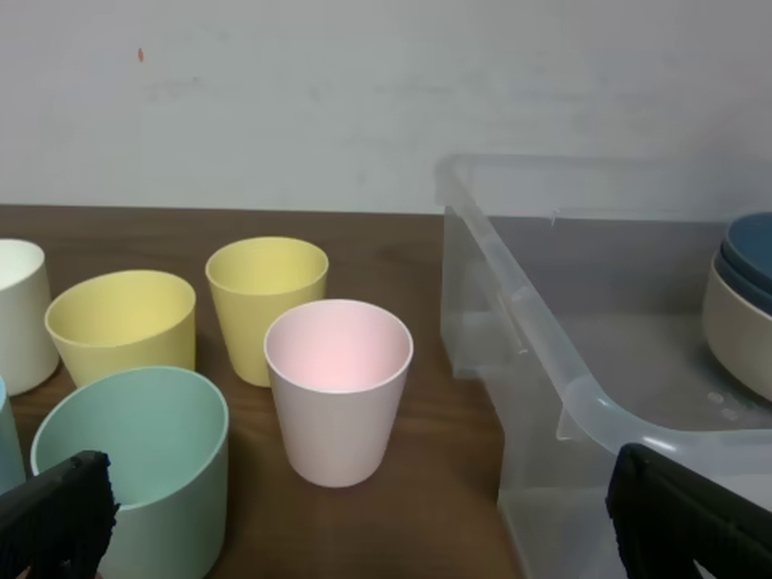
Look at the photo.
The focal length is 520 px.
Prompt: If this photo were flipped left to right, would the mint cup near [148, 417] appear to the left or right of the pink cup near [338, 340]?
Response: right

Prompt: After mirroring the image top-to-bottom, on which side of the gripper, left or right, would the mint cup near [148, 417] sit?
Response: left

